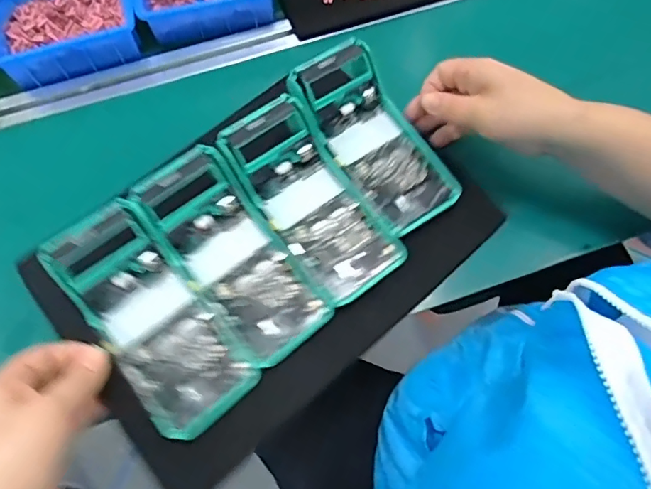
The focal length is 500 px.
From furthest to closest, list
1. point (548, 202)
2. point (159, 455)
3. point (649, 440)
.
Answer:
point (548, 202)
point (159, 455)
point (649, 440)

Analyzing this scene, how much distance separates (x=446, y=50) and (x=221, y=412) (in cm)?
48.6

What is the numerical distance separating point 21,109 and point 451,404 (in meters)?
0.49

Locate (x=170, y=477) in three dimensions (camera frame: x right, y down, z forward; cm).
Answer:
(-10.9, 16.1, 36.5)

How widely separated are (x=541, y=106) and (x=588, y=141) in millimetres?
44

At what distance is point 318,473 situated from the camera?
61.8 centimetres

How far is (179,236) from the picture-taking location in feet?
1.39

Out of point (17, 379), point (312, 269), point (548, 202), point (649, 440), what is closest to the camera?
point (649, 440)

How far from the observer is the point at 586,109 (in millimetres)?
371

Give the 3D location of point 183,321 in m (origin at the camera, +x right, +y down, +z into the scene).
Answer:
(-0.113, 0.060, 0.401)

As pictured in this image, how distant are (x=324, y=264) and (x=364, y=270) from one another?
0.107ft

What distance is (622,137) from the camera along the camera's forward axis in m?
0.37

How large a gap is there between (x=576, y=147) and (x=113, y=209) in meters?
0.35

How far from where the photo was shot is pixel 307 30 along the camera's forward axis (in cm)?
52.7

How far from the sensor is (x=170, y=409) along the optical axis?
14.75 inches

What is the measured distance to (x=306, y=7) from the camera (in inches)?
20.69

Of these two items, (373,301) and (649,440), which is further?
(373,301)

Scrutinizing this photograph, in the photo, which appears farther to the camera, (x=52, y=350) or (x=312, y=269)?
(x=312, y=269)

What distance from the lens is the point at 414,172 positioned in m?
0.44

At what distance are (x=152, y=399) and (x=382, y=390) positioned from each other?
351 millimetres

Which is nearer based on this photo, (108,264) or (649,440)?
(649,440)

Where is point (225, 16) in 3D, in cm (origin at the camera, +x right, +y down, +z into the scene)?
(-10.5, -23.8, 50.3)

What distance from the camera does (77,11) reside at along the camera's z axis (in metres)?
0.50
